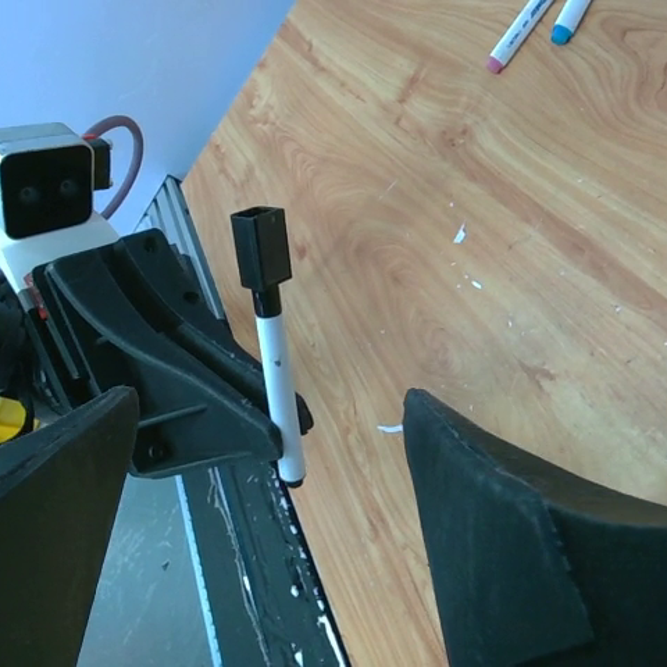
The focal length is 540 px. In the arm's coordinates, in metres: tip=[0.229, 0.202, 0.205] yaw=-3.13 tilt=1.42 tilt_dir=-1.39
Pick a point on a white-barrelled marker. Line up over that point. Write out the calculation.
White-barrelled marker: pixel (260, 228)
Spot straight below the gripper: (564, 493)
Offset right in the image ≈ 0.011 m (as if seen from straight overhead; perspective puts the point's pixel left of the landing spot)
Offset up in the image ≈ 0.046 m
Image right, in the arm's axes = (cos(yaw), sin(yaw)) = (cos(-3.13), sin(-3.13)) = (-1.000, -0.012)
Image up, in the arm's axes = (-sin(yaw), cos(yaw)) = (0.012, -1.000)
Move = offset right × image right + offset up × image up = 0.011 × (-1.000, -0.012) + 0.046 × (0.012, -1.000) = (-0.010, -0.046) m
New position = tip + move = (0.229, 0.202) + (-0.010, -0.046) = (0.219, 0.156) m
Length of the move = √((-0.010)² + (-0.046)²) = 0.047 m
Lined up before the move (within 0.02 m)? 0.047 ≥ 0.02, so no
